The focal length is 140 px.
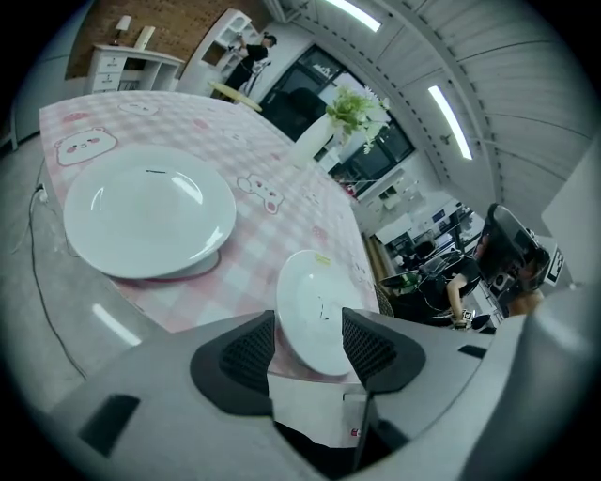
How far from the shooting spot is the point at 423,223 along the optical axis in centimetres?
374.4

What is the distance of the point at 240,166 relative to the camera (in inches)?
8.76

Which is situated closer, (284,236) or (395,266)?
(284,236)

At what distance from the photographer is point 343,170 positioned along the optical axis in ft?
11.461

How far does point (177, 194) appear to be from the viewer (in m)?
0.110

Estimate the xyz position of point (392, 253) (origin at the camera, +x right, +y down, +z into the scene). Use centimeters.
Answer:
(287.6, 39.7, 432.5)

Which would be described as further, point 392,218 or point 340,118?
point 392,218

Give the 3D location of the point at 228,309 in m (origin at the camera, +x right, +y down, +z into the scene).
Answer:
(-0.062, 0.055, 0.100)

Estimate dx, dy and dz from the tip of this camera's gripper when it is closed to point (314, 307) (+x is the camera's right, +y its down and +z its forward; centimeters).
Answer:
(0.2, 2.7, 5.4)

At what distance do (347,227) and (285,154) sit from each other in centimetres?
32.9

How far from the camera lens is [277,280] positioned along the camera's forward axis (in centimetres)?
14.0

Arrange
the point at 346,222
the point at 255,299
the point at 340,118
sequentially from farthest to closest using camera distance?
1. the point at 346,222
2. the point at 340,118
3. the point at 255,299

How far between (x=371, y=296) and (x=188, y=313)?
320 millimetres

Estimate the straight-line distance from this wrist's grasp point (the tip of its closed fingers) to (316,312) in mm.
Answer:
62

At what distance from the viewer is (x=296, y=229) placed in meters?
0.232

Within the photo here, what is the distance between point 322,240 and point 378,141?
4.060 m

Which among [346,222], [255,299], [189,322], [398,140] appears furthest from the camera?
[398,140]

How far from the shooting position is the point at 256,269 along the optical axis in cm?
14.0

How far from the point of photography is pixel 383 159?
124.46 inches

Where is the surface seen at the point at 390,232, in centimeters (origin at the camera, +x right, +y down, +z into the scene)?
(234.1, -24.4, 361.6)

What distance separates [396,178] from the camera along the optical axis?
9.354 feet

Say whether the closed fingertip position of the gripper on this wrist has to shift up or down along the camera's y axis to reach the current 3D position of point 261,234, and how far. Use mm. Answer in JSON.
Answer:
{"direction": "up", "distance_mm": 62}

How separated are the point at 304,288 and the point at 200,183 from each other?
17.3 cm

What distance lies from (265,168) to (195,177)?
0.582 ft

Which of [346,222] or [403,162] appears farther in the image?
[403,162]

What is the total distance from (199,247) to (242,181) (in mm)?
143

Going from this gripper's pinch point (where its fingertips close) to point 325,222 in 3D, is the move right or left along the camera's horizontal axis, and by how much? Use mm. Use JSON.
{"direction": "right", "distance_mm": 39}
